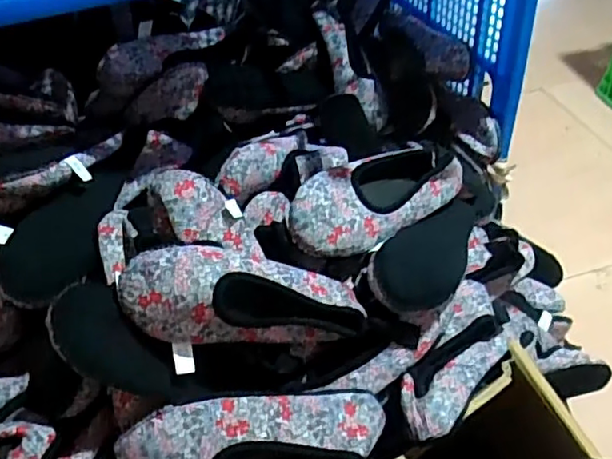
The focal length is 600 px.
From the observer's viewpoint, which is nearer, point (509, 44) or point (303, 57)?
point (509, 44)

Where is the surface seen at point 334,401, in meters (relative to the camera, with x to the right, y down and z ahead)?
(0.029, 0.173, 0.606)

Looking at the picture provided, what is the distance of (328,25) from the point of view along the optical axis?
3.320 ft

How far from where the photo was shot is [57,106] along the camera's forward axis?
849 mm

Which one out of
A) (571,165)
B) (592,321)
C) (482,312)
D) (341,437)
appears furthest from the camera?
(571,165)

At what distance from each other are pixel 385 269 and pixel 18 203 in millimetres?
438

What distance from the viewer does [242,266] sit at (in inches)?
23.54

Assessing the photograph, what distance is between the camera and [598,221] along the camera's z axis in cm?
154.3

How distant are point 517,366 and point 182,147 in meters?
0.514

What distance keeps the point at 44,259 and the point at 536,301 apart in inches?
28.84

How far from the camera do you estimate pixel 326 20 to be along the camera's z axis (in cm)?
101.9

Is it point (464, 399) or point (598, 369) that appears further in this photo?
point (598, 369)

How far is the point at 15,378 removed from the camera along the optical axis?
656mm

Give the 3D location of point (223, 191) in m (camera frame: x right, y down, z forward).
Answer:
(-0.091, -0.042, 0.662)

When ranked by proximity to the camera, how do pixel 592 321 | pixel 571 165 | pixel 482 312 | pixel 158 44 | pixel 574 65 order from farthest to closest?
1. pixel 574 65
2. pixel 571 165
3. pixel 592 321
4. pixel 158 44
5. pixel 482 312

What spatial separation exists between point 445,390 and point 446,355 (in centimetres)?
5.4

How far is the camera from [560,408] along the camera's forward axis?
64.5cm

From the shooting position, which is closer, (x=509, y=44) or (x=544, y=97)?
(x=509, y=44)

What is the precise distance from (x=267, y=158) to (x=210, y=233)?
0.132 metres

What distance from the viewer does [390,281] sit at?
636 mm

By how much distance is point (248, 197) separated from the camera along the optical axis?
71.7 centimetres

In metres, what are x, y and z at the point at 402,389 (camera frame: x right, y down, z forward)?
(0.103, 0.172, 0.645)

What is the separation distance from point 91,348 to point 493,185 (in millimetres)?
690
